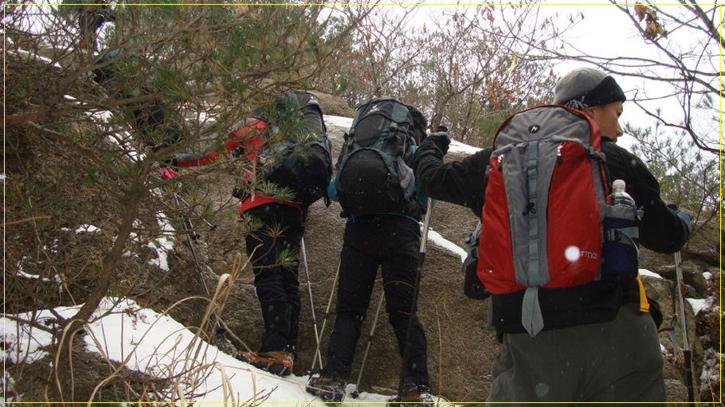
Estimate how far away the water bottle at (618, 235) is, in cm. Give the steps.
Edges: (622, 179), (620, 279)
True size: about 37.3 cm
Size in pixels = sqrt((622 - 620)^2 + (279 - 179)^2) = 100 px
Focal length: about 520 px
Depth = focal length * true size / size in pixels = 520 * 37.3 / 100 = 194.0 cm
